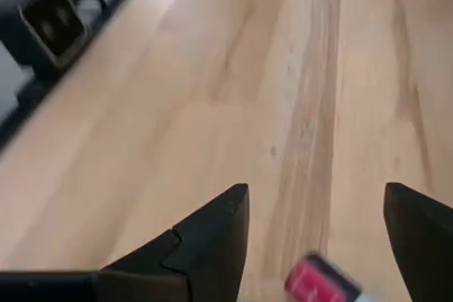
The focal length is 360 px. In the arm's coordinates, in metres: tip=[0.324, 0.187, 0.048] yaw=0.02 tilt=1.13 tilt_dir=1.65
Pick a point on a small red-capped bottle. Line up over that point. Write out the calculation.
Small red-capped bottle: pixel (315, 293)
Going straight down, the gripper lands at: (320, 253)
Offset right in the picture ≈ -0.003 m
Offset up in the picture ≈ -0.015 m
Picture right, in the arm's axes = (cos(yaw), sin(yaw)) = (cos(0.02), sin(0.02)) = (1.000, 0.020)
Picture up, in the arm's axes = (-sin(yaw), cos(yaw)) = (-0.020, 1.000)
Move = offset right × picture right + offset up × picture up = -0.003 × (1.000, 0.020) + (-0.015) × (-0.020, 1.000) = (-0.003, -0.015) m
Target = tip + move = (0.324, 0.187) + (-0.003, -0.015) = (0.321, 0.172) m
Length of the move = √((-0.003)² + (-0.015)²) = 0.015 m
Lined up before moving (within 0.02 m)? 0.015 < 0.02, so yes
